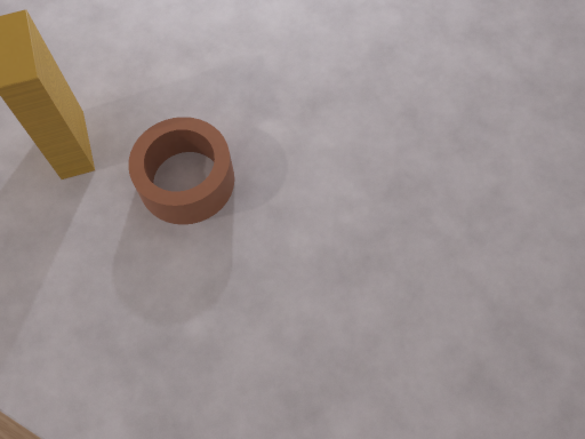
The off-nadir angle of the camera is 25 deg.
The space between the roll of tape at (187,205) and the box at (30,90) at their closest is 5.3 cm.
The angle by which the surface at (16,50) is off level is 0 deg.
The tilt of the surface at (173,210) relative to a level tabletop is 89 deg.
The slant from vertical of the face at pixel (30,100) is 0 deg.
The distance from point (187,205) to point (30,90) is 18.6 cm.
